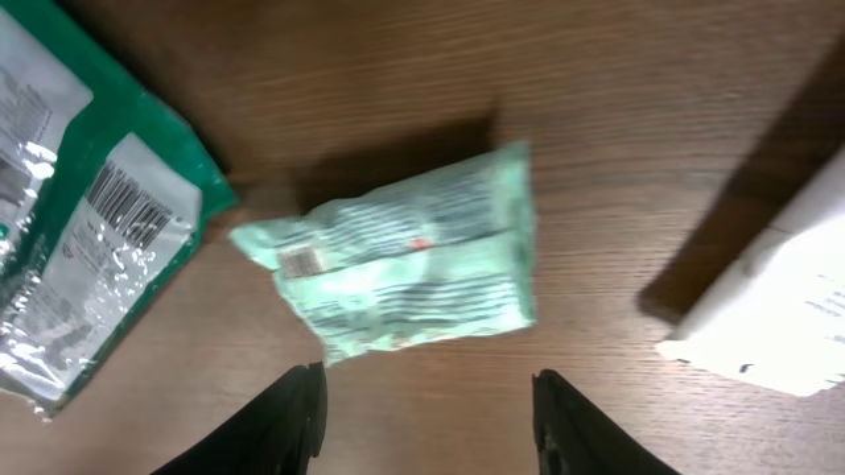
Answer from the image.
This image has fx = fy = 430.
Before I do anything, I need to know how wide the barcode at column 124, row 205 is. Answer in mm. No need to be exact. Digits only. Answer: 37
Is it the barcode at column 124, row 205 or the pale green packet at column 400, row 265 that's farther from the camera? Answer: barcode
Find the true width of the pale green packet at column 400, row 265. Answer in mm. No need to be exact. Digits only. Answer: 61
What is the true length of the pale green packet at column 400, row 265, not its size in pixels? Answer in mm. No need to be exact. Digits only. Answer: 103
